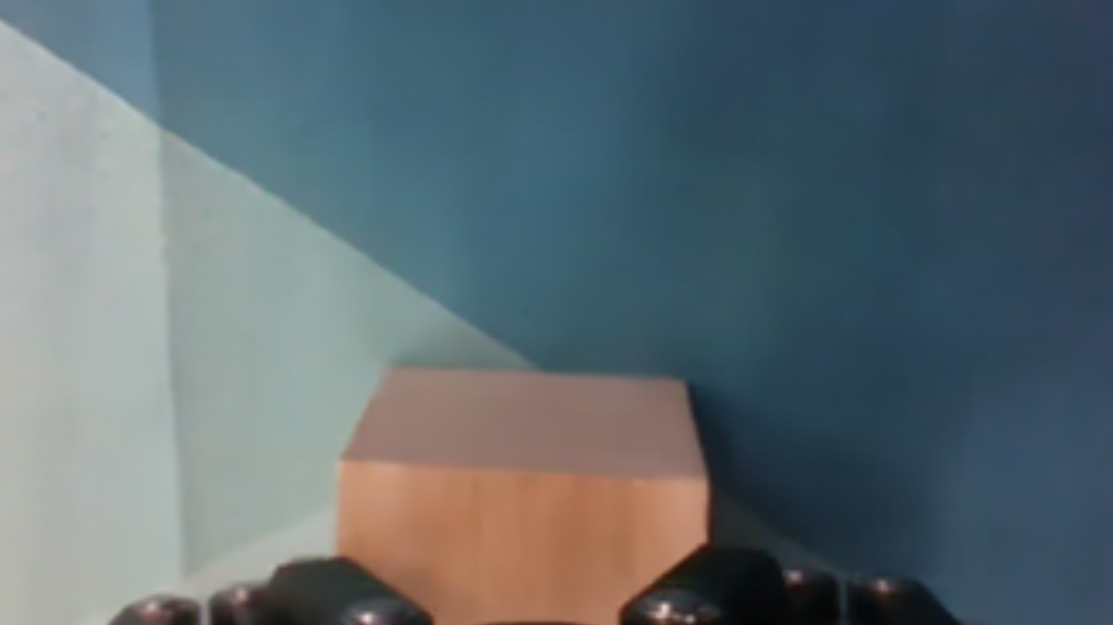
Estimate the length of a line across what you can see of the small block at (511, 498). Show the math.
True size ≈ 5.0 cm
Edges: (339, 498), (711, 498)
Apparent size = 711 − 339 = 372 px
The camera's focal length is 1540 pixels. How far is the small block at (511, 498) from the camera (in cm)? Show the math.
Distance = focal length × true size ÷ apparent size = 1540 × 5.0 ÷ 372 = 20.7 cm
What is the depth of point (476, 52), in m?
0.286
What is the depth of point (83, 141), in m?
0.290
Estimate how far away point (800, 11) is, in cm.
28.4
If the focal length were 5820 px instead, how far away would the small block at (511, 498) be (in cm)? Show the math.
Distance = focal length × true size ÷ apparent size = 5820 × 5.0 ÷ 372 = 78.2 cm
